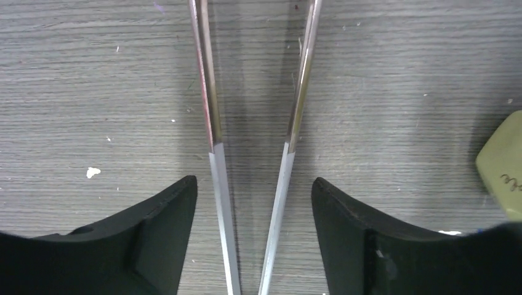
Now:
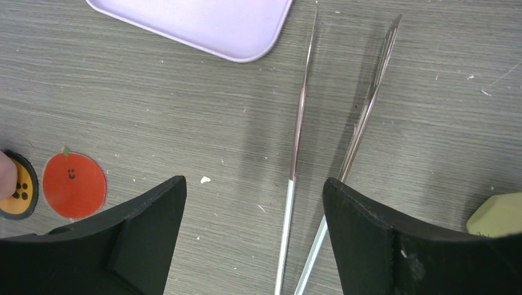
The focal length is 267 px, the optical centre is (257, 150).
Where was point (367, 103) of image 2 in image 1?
[312, 1]
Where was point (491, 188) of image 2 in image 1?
[509, 101]
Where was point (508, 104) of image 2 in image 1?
out of view
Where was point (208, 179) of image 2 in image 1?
[97, 171]
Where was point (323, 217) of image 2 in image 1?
[277, 191]
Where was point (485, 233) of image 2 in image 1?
[517, 174]
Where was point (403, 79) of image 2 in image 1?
out of view
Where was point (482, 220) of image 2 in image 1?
[509, 155]
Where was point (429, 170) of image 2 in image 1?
[421, 92]
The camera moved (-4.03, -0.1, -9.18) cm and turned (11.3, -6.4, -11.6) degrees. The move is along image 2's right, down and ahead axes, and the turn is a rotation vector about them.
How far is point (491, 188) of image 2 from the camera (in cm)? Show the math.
Match in image 1: (509, 101)
Lens distortion: small
Without the rotation = (509, 101) rotated by (-11.3, 6.4, 11.6) degrees = (573, 212)
Parallax in x = 573 − 491 = 82 px
Pixels from centre = 573 − 257 = 316 px
Depth = (focal length × move right − pixels from centre × move ahead) ÷ parallax = (267 × (-4.03) − 316 × (-9.18)) ÷ 82 = (-1076.01 − (-2900.88)) ÷ 82 = 1824.87 ÷ 82 = 22.3 cm
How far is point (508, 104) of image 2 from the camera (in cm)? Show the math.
Match in image 1: out of view, so can't triangulate
Depth by eye ≈ 21.9 cm
